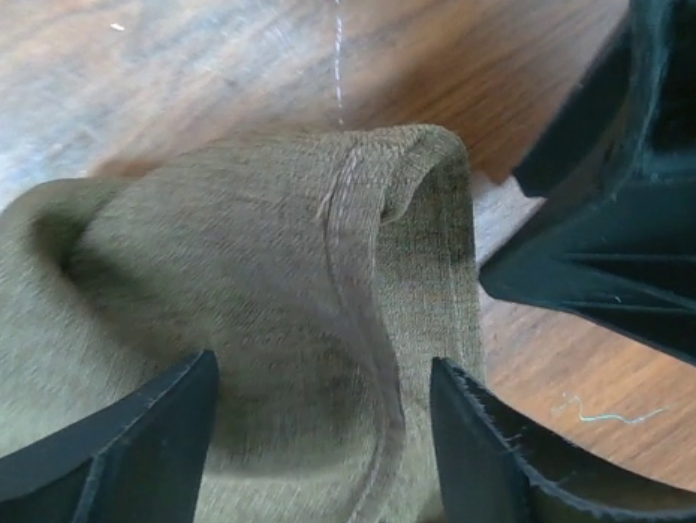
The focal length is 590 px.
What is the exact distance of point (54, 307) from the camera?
135mm

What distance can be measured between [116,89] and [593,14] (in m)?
0.160

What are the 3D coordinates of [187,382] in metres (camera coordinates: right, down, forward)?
(-0.033, 0.025, 0.120)

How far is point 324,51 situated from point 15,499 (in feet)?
0.518

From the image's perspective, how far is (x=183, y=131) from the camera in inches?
7.24

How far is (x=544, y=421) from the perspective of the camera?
23.9 cm

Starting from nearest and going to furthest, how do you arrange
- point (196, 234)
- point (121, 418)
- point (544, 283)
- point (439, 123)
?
point (121, 418)
point (196, 234)
point (544, 283)
point (439, 123)

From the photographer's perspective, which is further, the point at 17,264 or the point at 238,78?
the point at 238,78

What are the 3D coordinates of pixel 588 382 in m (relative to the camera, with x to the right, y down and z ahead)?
(0.100, 0.050, 0.239)

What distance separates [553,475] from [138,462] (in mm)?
62

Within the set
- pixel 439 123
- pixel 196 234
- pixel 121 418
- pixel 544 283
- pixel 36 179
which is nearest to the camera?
pixel 121 418

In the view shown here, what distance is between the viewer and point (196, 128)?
0.184m

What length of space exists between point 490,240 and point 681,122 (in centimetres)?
12.5

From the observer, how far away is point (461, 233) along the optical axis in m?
0.194

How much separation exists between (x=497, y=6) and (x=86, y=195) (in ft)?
0.466

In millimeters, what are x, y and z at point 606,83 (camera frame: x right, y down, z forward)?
(68, -47, 152)

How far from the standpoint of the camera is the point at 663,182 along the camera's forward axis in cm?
9.7

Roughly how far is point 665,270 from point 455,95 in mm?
99

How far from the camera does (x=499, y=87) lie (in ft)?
0.657

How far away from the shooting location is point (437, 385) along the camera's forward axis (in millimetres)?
133

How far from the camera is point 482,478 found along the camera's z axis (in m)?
0.089

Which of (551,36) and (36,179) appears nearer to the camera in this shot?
(36,179)

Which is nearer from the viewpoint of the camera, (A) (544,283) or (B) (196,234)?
(B) (196,234)
